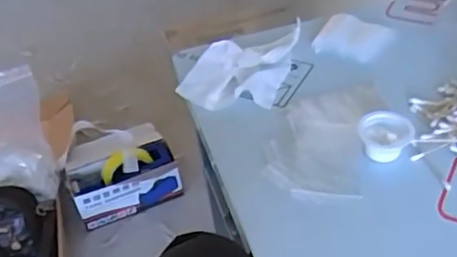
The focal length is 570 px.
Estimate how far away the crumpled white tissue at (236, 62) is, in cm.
69.1
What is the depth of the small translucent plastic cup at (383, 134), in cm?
58.7
